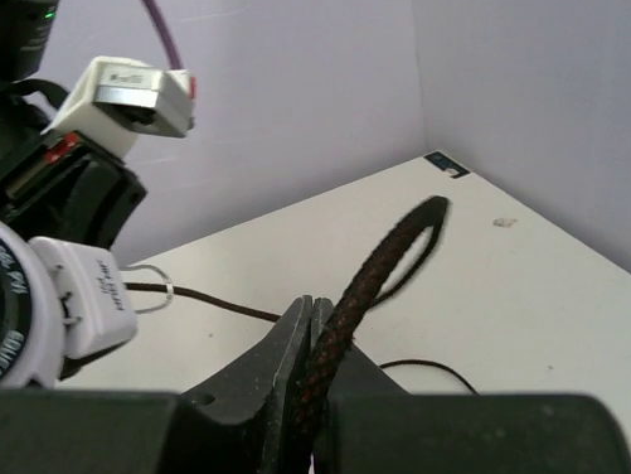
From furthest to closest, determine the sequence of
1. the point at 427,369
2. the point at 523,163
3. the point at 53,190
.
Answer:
the point at 523,163, the point at 427,369, the point at 53,190

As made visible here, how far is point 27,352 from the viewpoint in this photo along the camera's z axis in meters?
0.142

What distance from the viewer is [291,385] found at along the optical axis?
0.275 feet

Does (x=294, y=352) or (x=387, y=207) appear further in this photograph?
(x=387, y=207)

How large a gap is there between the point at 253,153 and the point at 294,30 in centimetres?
20.5

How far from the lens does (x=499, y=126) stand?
0.731 m

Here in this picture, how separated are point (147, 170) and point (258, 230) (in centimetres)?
20.1

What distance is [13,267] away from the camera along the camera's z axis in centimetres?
15.2

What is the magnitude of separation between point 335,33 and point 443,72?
18.8cm

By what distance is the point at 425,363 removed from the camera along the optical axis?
0.529 m

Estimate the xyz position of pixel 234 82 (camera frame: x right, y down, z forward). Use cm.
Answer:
(-12.6, -24.1, 78.6)

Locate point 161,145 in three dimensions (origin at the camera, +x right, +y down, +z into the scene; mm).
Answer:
(-244, -145, 797)

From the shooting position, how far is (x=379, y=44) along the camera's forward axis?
0.833 m

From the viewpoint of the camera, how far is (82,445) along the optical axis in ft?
0.106

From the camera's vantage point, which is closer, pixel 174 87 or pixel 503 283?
pixel 174 87

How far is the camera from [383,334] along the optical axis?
0.580m

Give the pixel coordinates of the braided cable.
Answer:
[364, 276]

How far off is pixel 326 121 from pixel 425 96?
190mm
